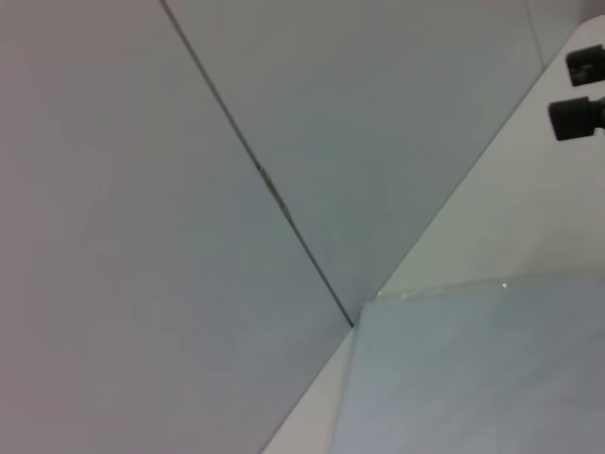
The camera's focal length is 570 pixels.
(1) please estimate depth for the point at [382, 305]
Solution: 47.2 centimetres.
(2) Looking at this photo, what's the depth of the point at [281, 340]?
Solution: 41.8 centimetres.
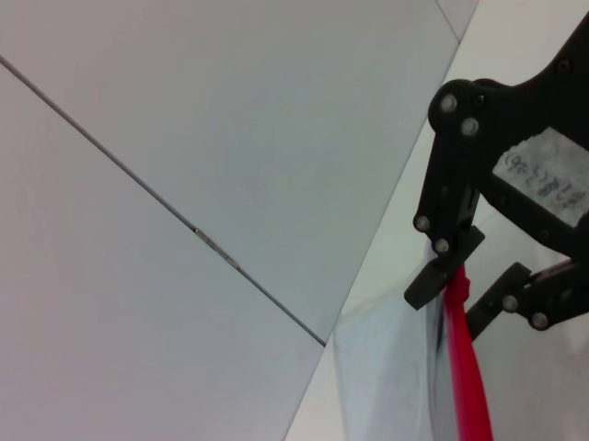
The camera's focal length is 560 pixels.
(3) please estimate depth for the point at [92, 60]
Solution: 34.0 centimetres.
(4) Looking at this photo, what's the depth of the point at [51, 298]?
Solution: 31.9 centimetres.
